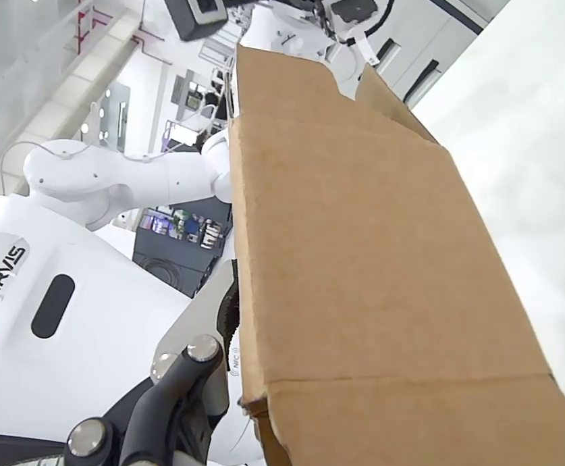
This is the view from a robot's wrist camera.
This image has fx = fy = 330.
sensor-to-point (68,379) distance: 290mm
point (551,45) camera depth: 437mm
distance from camera to point (111,374): 319mm
